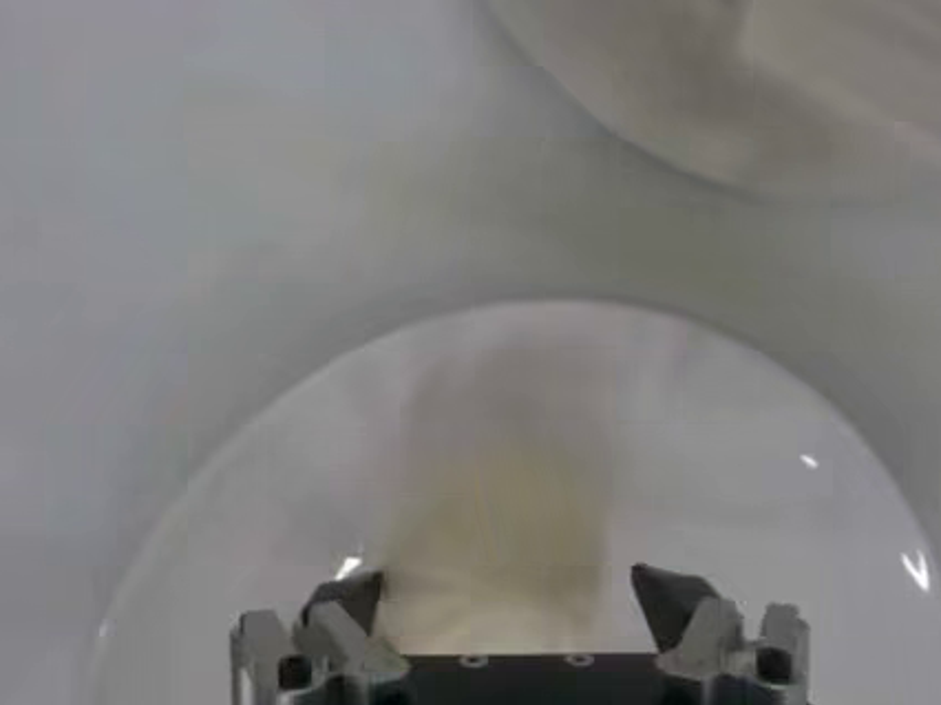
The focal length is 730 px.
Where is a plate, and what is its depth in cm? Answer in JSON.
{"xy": [847, 531], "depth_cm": 26.8}
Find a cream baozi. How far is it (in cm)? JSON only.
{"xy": [504, 498], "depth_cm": 25.3}
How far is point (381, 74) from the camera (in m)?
0.249
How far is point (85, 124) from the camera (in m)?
0.231
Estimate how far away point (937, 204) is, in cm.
29.4
